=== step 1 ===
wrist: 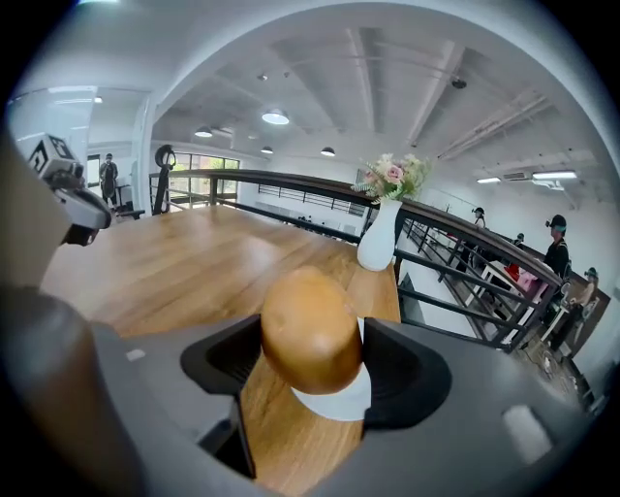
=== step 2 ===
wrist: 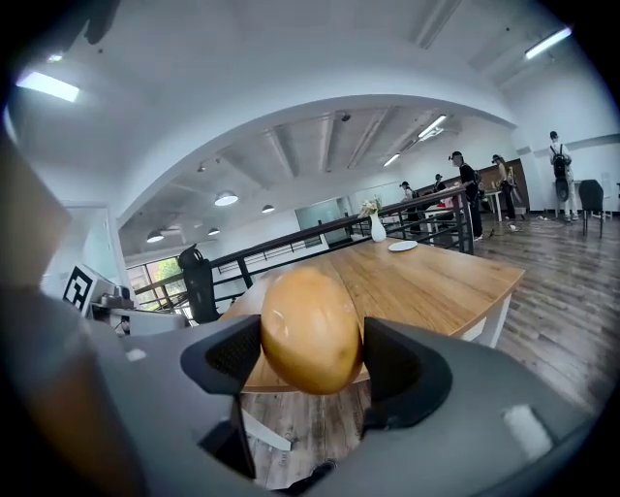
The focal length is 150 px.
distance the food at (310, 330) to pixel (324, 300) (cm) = 1.9
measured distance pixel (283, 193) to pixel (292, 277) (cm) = 697.4
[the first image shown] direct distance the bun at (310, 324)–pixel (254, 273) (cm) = 25.8
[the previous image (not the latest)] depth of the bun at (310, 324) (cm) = 7.0
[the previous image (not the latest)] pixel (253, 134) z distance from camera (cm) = 506.4
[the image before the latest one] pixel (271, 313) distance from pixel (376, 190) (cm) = 36.9
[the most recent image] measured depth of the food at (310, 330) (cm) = 6.9
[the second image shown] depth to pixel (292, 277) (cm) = 9.8
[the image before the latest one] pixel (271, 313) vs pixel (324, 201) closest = pixel (271, 313)
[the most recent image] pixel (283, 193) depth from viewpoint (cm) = 647.6
